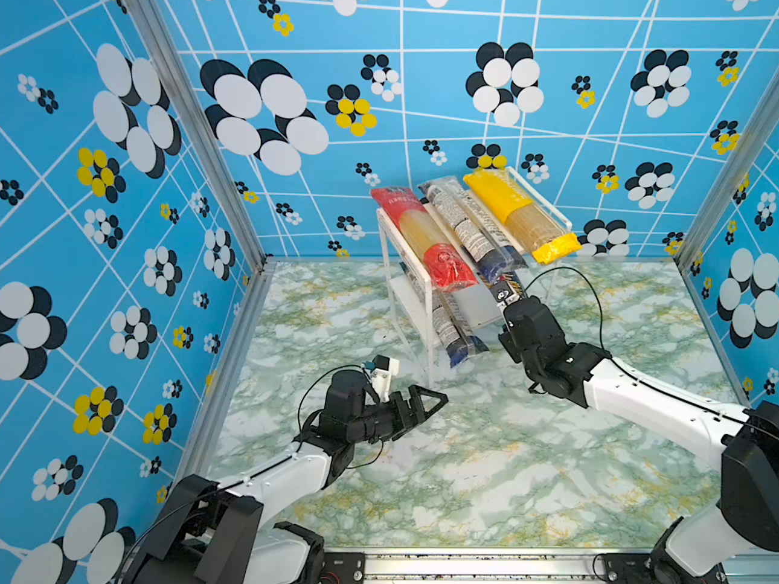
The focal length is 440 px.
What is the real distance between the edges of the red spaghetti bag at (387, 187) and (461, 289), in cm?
26.2
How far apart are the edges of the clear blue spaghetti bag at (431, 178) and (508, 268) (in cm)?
26.2
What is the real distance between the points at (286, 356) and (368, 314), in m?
0.216
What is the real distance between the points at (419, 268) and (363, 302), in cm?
45.0
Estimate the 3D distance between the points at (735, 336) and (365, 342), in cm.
87.8
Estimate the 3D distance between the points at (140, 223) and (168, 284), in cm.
14.0
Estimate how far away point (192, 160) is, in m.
0.960
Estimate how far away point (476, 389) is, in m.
0.982
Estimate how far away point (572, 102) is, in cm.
93.2
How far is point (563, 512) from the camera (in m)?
0.821
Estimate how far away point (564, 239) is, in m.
0.746
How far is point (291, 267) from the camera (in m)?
1.214
